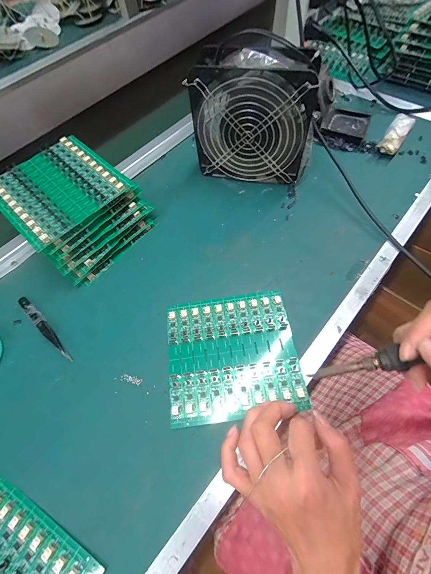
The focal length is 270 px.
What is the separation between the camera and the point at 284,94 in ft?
1.01

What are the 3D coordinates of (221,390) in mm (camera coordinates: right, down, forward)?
(7, 107, 283)

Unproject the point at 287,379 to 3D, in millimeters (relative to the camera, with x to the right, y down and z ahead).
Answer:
(75, 97, 283)

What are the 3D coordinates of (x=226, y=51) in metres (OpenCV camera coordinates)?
(0.014, -0.282, 0.326)

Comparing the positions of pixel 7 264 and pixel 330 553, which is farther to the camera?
pixel 7 264

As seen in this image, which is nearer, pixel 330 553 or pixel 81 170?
pixel 330 553

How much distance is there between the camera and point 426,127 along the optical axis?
0.45m

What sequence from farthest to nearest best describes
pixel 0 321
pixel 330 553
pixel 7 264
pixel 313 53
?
pixel 7 264 > pixel 0 321 > pixel 313 53 > pixel 330 553

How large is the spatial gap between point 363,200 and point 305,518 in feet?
1.19

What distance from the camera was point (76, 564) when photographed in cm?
22.7

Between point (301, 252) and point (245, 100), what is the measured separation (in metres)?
0.20

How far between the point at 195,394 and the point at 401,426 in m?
0.33

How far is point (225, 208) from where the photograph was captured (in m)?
0.40

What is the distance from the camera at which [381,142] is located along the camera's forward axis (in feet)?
1.39

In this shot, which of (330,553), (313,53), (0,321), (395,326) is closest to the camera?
(330,553)

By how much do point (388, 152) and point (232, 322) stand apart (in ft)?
1.18

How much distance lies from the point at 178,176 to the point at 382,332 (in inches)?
25.11

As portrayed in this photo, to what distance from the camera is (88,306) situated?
1.135 ft

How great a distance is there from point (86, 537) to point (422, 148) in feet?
2.12

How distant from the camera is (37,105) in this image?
0.48 m

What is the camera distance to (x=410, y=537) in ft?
0.80

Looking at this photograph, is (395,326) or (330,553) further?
(395,326)

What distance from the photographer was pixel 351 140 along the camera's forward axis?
438 mm
